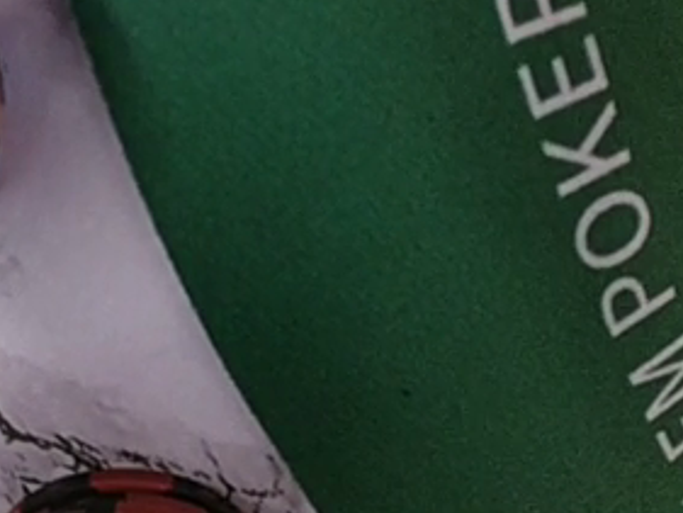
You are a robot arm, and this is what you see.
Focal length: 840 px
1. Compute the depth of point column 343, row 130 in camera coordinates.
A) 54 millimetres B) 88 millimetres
B
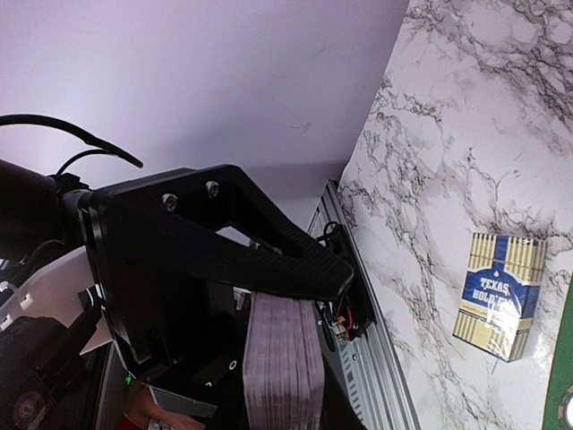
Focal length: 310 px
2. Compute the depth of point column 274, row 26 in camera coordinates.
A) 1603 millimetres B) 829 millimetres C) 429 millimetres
C
